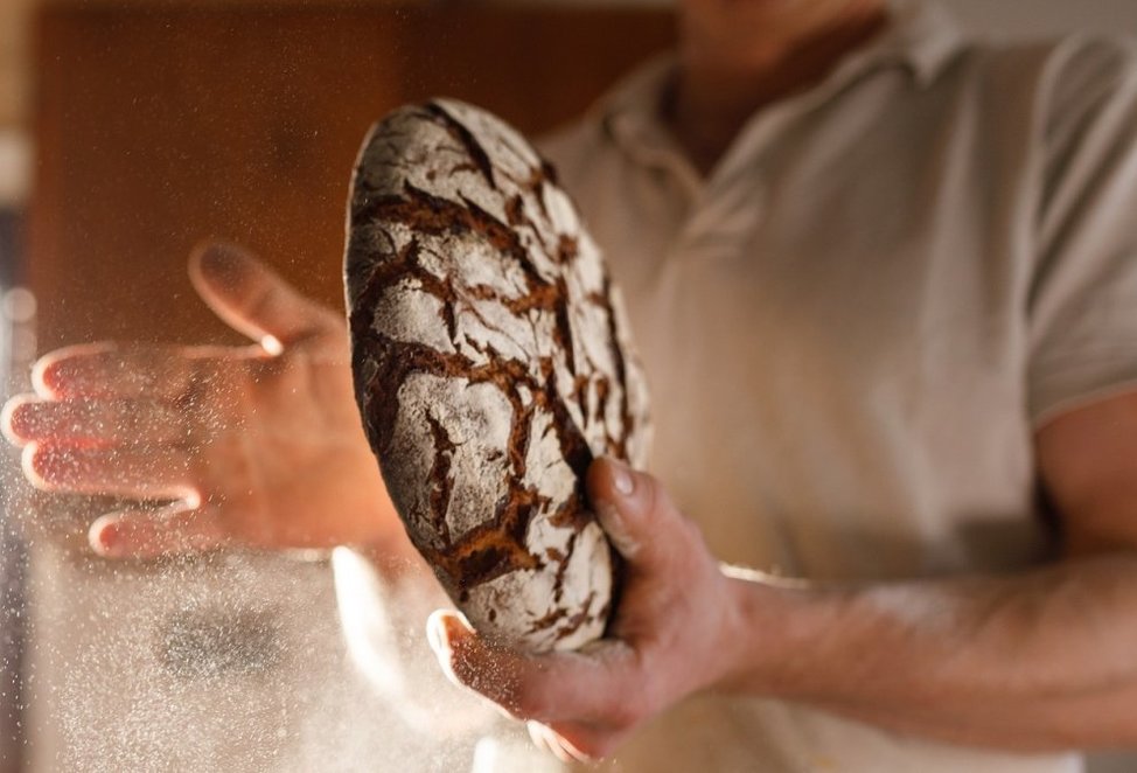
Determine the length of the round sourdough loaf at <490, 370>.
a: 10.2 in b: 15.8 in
a
